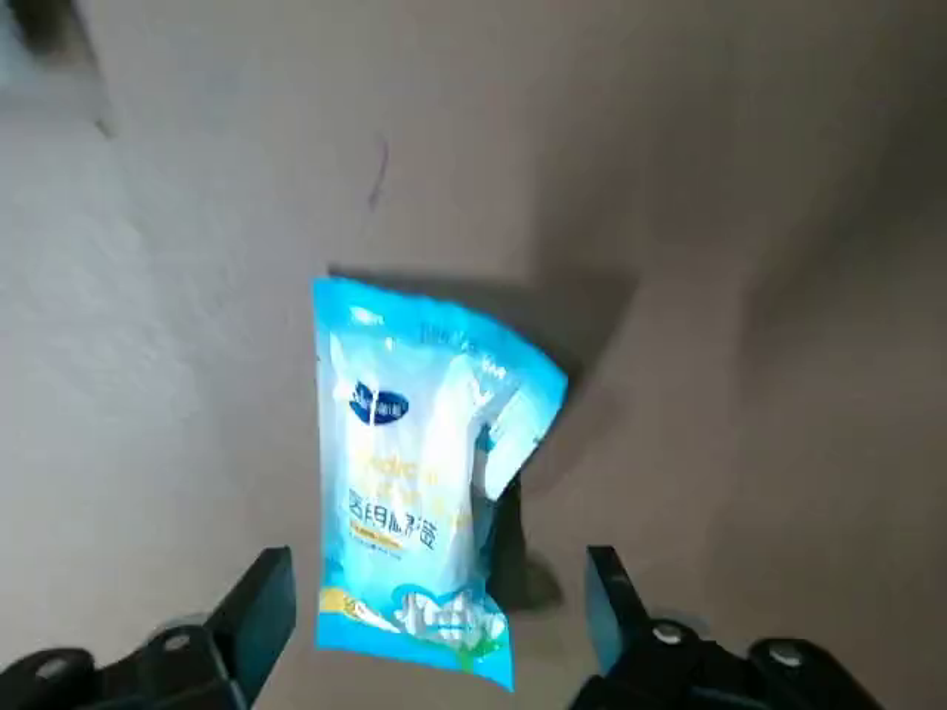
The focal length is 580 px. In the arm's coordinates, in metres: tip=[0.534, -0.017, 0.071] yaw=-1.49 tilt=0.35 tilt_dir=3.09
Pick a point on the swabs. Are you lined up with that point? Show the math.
Swabs: at (423, 474)
Going straight down, the gripper lands at: (458, 447)
Gap right in the picture ≈ -0.013 m
Gap up in the picture ≈ -0.013 m
Picture right, in the arm's axes = (cos(yaw), sin(yaw)) = (cos(-1.49), sin(-1.49)) = (0.081, -0.997)
Picture up, in the arm's axes = (-sin(yaw), cos(yaw)) = (0.997, 0.081)
Move = gap right · picture right + gap up · picture up = -0.013 · (0.081, -0.997) + (-0.013) · (0.997, 0.081) = (-0.014, 0.012) m
New position = tip + move = (0.534, -0.017) + (-0.014, 0.012) = (0.520, -0.005) m
Length of the move = √((-0.014)² + 0.012²) = 0.018 m
Lined up (within 0.02 m)? 0.018 < 0.02, so yes
